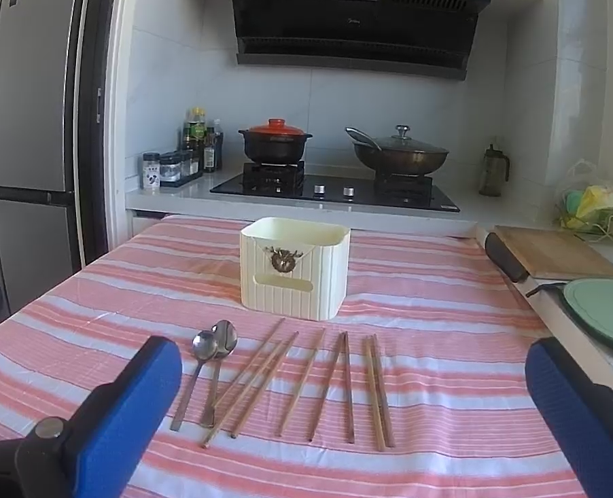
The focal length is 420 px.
The estimated depth of pixel [129, 492] from the camera is 0.3 m.
The image puts pixel [491, 31] at a depth of 1.4 m.
Depth-wise, of pixel [448, 119] and pixel [344, 298], the nearer is pixel [344, 298].
